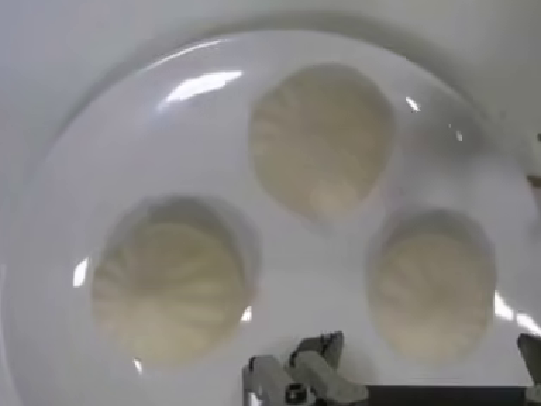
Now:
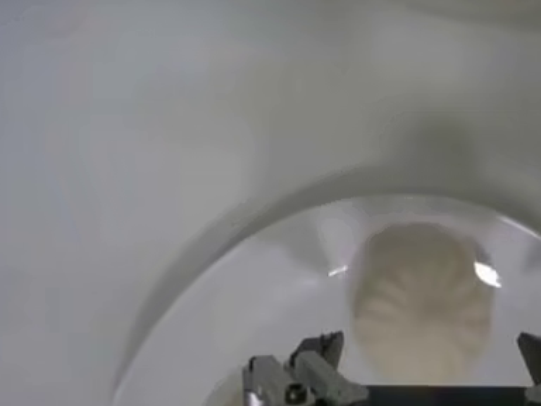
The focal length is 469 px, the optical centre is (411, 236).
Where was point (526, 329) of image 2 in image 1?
[429, 177]
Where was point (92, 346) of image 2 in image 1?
[7, 172]
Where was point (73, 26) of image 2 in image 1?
out of view
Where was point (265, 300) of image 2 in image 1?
[172, 133]
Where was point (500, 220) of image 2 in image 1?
[401, 64]
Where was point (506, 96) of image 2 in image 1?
out of view
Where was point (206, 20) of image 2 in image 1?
out of view
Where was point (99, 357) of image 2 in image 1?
[14, 183]
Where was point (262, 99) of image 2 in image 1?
out of view
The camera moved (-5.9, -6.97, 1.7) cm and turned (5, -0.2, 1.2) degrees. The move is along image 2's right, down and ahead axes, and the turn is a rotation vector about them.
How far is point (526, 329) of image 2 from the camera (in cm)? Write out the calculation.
Same point in image 1: (429, 177)
Lens distortion: small
Corrected for the turn = (429, 177) rotated by (-5, 0.2, -1.2) degrees = (430, 218)
Parallax in y = 218 - 329 = -111 px
Pixels from centre = 218 - 236 = -18 px
Depth = (focal length · move down - pixels from centre · move ahead) / parallax = (469 · (-6.97) - (-18) · 1.7) / (-111) = (-3268.93 - (-30.6)) / (-111) = -3238.33 / (-111) = 29.2 cm
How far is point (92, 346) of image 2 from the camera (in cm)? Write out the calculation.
Same point in image 1: (7, 172)
Lens distortion: small
Corrected for the turn = (7, 172) rotated by (-5, 0.2, -1.2) degrees = (12, 222)
Parallax in y = 222 - 346 = -124 px
Pixels from centre = 222 - 236 = -14 px
Depth = (focal length · move down - pixels from centre · move ahead) / parallax = (469 · (-6.97) - (-14) · 1.7) / (-124) = (-3268.93 - (-23.8)) / (-124) = -3245.13 / (-124) = 26.2 cm
